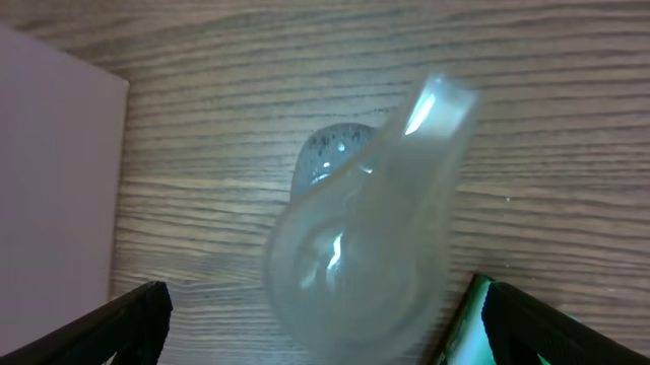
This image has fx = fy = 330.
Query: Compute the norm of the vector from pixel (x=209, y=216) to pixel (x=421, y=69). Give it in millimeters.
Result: The 3D distance between pixel (x=209, y=216) and pixel (x=421, y=69) comes to 179 millimeters.
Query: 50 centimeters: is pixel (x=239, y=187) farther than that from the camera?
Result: No
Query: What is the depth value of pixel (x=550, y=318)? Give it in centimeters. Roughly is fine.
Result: From the viewpoint of this photo, pixel (x=550, y=318) is 7 centimeters away.
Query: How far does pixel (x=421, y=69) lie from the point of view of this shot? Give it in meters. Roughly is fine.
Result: In this image, the depth of pixel (x=421, y=69) is roughly 0.22 meters.
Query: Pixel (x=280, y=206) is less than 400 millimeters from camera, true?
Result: Yes
